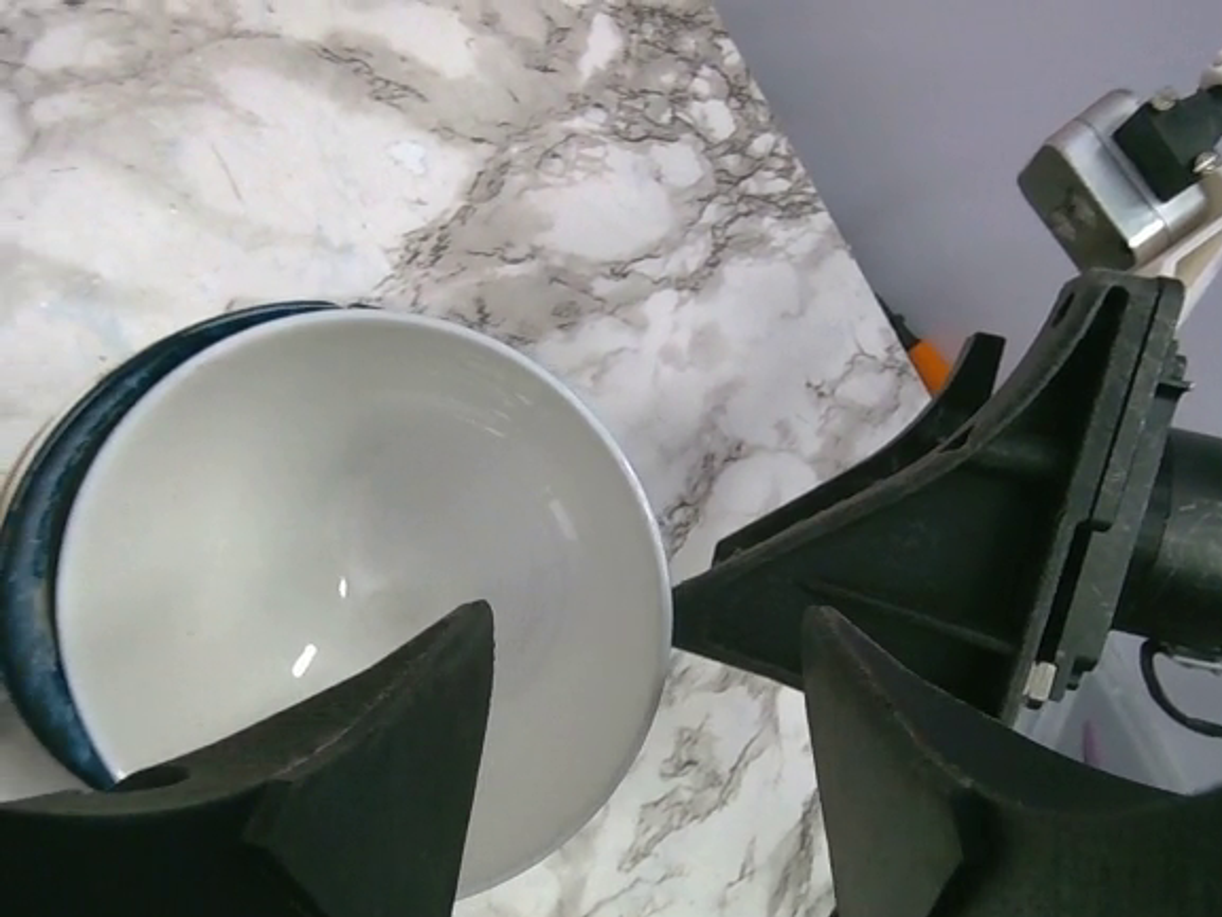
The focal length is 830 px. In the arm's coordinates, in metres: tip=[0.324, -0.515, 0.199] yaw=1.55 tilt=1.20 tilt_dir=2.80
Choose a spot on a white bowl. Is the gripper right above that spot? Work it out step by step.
White bowl: pixel (346, 475)
Where the gripper would land: (522, 639)
Offset right in the image ≈ -0.039 m
Offset up in the image ≈ 0.033 m
Image right, in the arm's axes = (cos(yaw), sin(yaw)) = (cos(1.55), sin(1.55)) = (0.021, 1.000)
Image up, in the arm's axes = (-sin(yaw), cos(yaw)) = (-1.000, 0.021)
Move = offset right * image right + offset up * image up = -0.039 * (0.021, 1.000) + 0.033 * (-1.000, 0.021) = (-0.034, -0.038) m
New position = tip + move = (0.324, -0.515) + (-0.034, -0.038) = (0.290, -0.553) m
Distance to move = sqrt((-0.034)^2 + (-0.038)^2) = 0.051 m
Lined up (within 0.02 m)? 0.051 >= 0.02, so no
